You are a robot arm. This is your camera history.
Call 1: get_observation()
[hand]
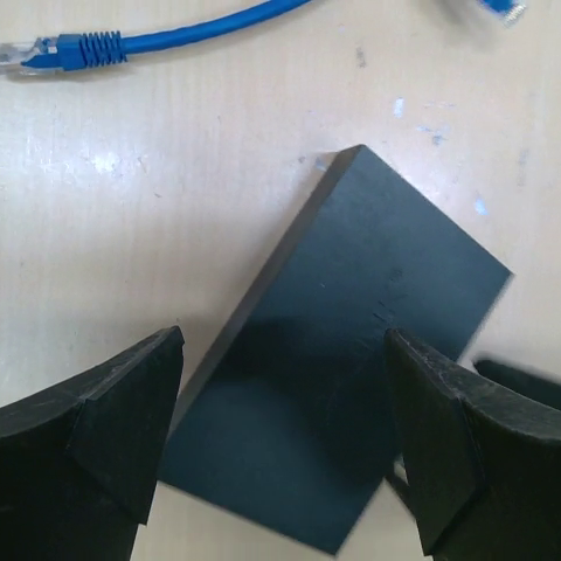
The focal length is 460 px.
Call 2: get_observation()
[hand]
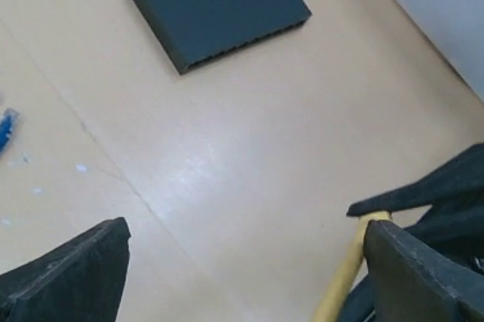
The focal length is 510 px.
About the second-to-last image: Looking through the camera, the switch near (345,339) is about 192 mm away.
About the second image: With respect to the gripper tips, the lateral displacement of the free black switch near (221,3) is 36 mm left.
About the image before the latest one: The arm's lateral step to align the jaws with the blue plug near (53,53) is 80 mm left.
